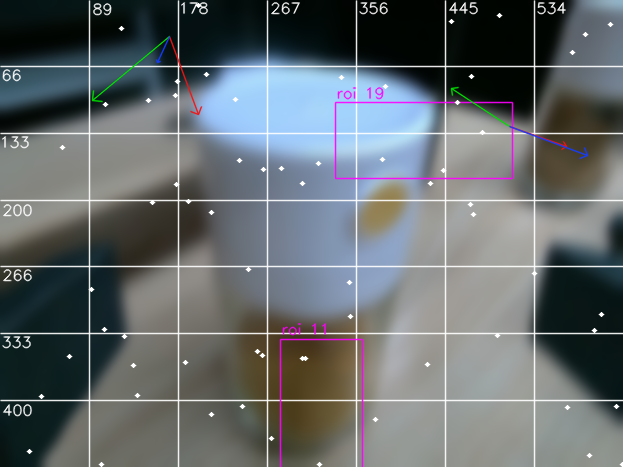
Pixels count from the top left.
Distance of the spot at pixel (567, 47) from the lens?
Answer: Roughly 11.2 inches.
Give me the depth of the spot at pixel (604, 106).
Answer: Roughly 11.2 inches.
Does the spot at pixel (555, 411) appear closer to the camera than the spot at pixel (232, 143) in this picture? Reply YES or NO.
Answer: NO.
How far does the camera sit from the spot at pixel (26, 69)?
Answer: About 44.4 inches.
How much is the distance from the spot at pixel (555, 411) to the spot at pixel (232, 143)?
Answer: Estimated: 7.0 inches.
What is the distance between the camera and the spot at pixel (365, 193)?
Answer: About 3.8 inches from the camera.
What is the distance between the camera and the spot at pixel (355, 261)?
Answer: Looks like 4.2 inches.
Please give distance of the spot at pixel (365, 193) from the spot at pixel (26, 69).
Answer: Best guess: 54.7 inches.
